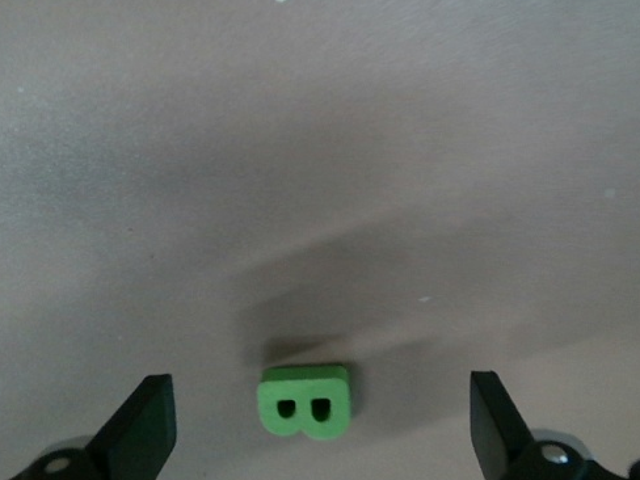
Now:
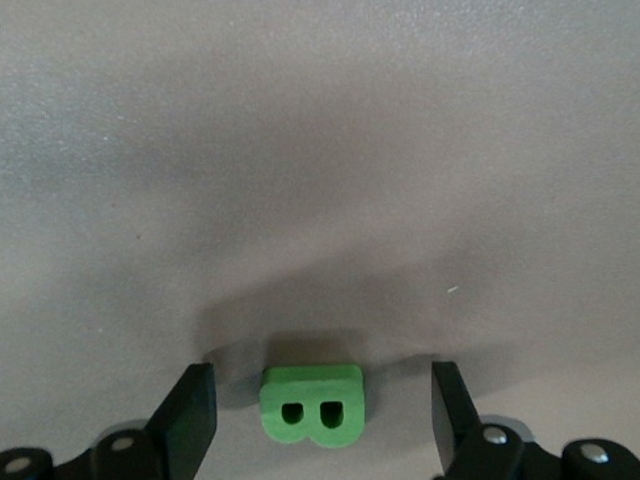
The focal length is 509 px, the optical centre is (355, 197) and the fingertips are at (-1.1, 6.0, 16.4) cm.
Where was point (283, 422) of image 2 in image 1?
[279, 417]
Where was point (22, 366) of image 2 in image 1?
[53, 369]
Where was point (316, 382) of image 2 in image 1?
[306, 381]
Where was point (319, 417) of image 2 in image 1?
[310, 412]
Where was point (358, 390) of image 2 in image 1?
[344, 388]
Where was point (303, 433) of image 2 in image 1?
[296, 426]
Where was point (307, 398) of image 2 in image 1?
[299, 395]
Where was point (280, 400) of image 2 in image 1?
[275, 397]
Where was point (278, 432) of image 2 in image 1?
[274, 425]
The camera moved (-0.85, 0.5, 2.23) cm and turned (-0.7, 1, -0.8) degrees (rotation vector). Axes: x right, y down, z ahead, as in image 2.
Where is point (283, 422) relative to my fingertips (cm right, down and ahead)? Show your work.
Same point in image 1: (279, 417)
Lens distortion: small
Corrected for the turn = (279, 417) rotated by (0.7, -1, 0.8) degrees = (267, 409)
Shift in x = 267 - 283 = -16 px
Pixels from centre = 267 - 355 = -88 px
Depth = (focal length * move right - pixels from centre * move ahead) / shift = (509 * (-0.85) - (-88) * 2.23) / (-16) = (-432.65 - (-196.24)) / (-16) = -236.41 / (-16) = 14.8 cm
Right of the camera = (x - centre x) * depth / focal length = (283 - 355) * 14.8 / 509 = -2.1 cm
Down from the camera = (y - centre y) * depth / focal length = (422 - 197) * 14.8 / 509 = 6.5 cm
From the fingertips = (right, down, depth) - fingertips = (-2.1, 6.5, 14.8) - (-1.1, 6.0, 16.4) = (-1.0, 0.5, -1.6) cm
If I closed now, would that point be between the fingertips? yes
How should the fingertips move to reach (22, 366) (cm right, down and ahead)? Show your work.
Same point in image 1: (53, 369)
Lens distortion: small
Corrected for the turn = (53, 369) rotated by (0.7, -1, 0.8) degrees = (40, 360)
Shift in x = 40 - 22 = 18 px
Pixels from centre = 40 - 355 = -315 px
Depth = (focal length * move right - pixels from centre * move ahead) / shift = (509 * (-0.85) - (-315) * 2.23) / 18 = (-432.65 - (-702.45)) / 18 = 269.8 / 18 = 15.0 cm
Right of the camera: about -10.0 cm
Down from the camera: about 5.0 cm
From the fingertips = (right, down, depth) - fingertips = (-10.0, 5.0, 15.0) - (-1.1, 6.0, 16.4) = (-8.9, -1.0, -1.4) cm
If I closed now, would that point be between the fingertips? no
